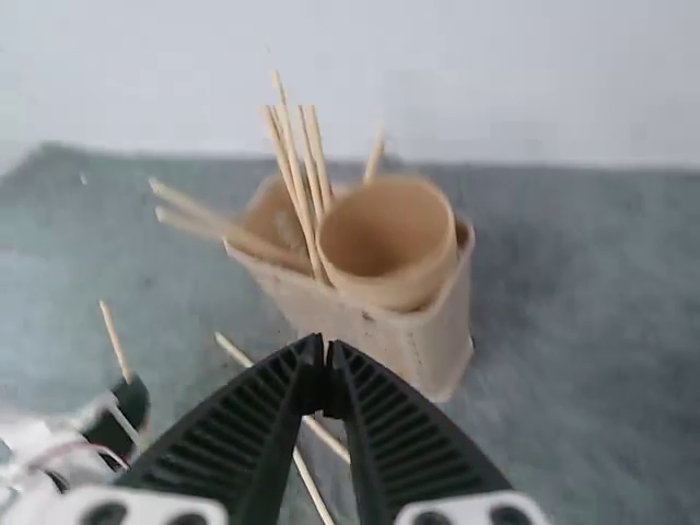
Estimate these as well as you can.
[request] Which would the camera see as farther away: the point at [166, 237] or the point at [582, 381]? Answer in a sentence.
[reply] Of the point at [166, 237] and the point at [582, 381], the more distant from the viewpoint is the point at [166, 237].
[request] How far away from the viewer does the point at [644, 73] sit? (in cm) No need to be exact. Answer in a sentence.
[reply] The camera is separated from the point at [644, 73] by 40 centimeters.
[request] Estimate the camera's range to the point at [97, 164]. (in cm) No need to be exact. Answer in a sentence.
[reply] Relative to the camera, the point at [97, 164] sits at a depth of 61 centimeters.
